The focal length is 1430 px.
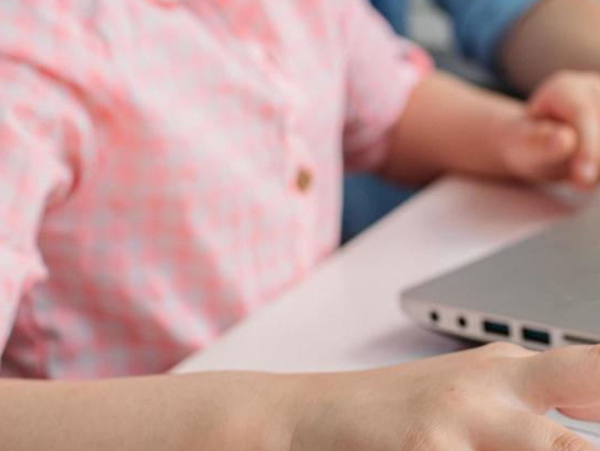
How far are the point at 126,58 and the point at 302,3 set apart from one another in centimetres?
20

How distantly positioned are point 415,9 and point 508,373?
3.99 feet

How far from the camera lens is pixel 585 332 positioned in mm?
555

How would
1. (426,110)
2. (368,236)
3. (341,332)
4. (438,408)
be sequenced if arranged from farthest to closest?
(426,110), (368,236), (341,332), (438,408)

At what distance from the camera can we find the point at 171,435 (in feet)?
1.59

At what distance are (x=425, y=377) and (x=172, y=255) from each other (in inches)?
12.7

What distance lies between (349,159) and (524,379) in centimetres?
57

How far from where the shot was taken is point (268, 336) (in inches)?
25.7

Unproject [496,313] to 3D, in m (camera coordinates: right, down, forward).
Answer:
(0.08, 0.04, 0.59)

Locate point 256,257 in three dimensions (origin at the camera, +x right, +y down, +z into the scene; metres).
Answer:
(-0.02, 0.02, 0.80)

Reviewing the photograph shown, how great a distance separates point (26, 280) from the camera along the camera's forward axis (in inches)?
24.9

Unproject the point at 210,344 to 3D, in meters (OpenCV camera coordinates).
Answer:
(-0.04, 0.05, 0.67)

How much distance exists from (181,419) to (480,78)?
2.37ft

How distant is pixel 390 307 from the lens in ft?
2.21

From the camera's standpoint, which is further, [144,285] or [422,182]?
[422,182]

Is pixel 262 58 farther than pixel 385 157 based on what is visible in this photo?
No

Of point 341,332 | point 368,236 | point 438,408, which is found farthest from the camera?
point 368,236

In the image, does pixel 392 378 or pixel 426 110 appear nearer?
pixel 392 378

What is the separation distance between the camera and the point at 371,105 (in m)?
0.97

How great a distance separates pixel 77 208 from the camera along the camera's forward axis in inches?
28.6

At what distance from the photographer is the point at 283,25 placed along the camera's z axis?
0.85 meters

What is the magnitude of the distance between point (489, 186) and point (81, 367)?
272 millimetres

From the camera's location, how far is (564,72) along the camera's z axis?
3.05 ft
